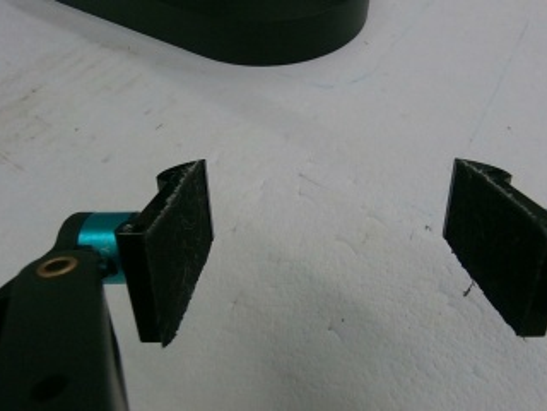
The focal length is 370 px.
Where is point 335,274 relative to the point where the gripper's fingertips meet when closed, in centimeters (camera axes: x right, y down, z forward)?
(0.9, 2.2, 3.8)

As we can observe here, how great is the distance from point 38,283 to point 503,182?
0.327 ft

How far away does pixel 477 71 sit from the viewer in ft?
0.74

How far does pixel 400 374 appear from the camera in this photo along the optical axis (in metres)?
0.13

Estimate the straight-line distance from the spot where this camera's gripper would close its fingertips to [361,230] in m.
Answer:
0.06

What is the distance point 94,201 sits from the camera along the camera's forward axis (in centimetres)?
17.8

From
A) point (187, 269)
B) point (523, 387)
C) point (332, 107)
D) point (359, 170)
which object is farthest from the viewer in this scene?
point (332, 107)

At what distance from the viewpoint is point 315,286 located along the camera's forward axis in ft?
0.48

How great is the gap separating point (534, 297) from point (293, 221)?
10.4cm

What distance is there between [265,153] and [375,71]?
96 millimetres

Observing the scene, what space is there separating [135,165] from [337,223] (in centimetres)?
10.4

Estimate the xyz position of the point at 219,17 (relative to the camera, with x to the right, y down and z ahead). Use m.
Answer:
(-0.031, -0.108, 0.215)

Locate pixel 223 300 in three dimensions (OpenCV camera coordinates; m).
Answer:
(-0.019, 0.037, 0.146)

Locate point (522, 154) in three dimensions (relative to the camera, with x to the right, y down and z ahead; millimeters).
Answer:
(128, -26, 183)

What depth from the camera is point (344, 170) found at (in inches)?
7.15

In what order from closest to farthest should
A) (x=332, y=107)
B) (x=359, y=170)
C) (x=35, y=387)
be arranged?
(x=35, y=387)
(x=359, y=170)
(x=332, y=107)

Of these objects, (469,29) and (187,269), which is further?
(469,29)

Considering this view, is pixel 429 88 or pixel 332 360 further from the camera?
pixel 429 88

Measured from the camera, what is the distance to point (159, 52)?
24.7cm

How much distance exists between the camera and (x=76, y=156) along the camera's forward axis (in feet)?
0.64

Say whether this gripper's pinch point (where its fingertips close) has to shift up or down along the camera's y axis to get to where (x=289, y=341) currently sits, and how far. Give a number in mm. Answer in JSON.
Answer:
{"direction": "down", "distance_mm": 43}

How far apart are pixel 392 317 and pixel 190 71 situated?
18.6cm

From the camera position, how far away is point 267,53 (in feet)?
0.75

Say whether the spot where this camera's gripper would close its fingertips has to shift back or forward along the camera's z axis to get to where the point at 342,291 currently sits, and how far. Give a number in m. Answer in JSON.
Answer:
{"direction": "forward", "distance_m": 0.034}

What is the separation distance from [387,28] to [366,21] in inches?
0.64

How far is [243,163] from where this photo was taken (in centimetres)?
18.7

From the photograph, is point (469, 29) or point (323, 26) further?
point (469, 29)
